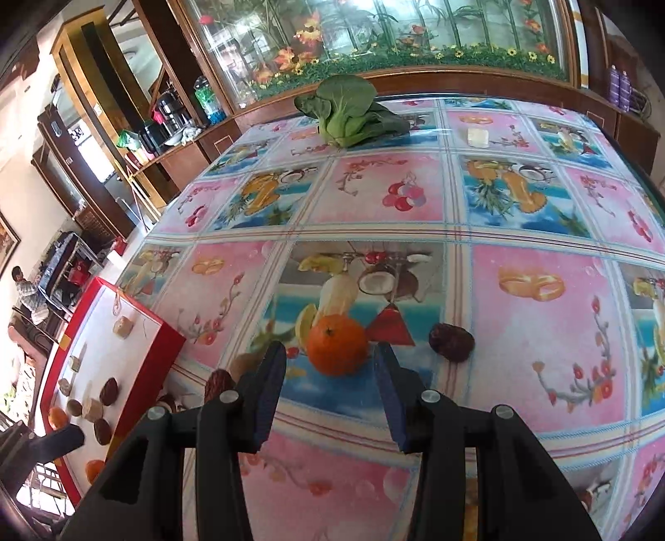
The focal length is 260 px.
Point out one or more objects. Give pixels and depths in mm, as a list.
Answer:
- fruit-print tablecloth [415, 199]: 210 mm
- green leafy vegetable [353, 112]: 272 mm
- orange [338, 346]: 123 mm
- small white cube [477, 137]: 226 mm
- dark red date [451, 341]: 118 mm

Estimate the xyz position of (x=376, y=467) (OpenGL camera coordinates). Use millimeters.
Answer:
(24, -94, -103)

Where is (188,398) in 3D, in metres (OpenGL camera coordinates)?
(-0.106, -0.089, -0.157)

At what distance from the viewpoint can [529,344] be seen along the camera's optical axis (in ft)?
0.365

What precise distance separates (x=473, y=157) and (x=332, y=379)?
267mm

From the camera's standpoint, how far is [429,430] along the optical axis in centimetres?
6.3

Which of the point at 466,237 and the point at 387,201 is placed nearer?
the point at 466,237

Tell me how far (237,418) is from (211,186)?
41.3cm

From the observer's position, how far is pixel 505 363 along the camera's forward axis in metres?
0.112

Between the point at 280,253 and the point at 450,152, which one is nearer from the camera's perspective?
the point at 280,253

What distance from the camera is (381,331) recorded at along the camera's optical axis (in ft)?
0.490

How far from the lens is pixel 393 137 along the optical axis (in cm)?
30.0

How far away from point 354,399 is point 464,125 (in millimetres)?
365

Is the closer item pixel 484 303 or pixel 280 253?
pixel 484 303

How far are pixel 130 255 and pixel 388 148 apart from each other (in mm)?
3079

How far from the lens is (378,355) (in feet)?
0.358

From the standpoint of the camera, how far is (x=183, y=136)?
1.108 m

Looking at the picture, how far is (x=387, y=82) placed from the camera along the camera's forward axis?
825 millimetres
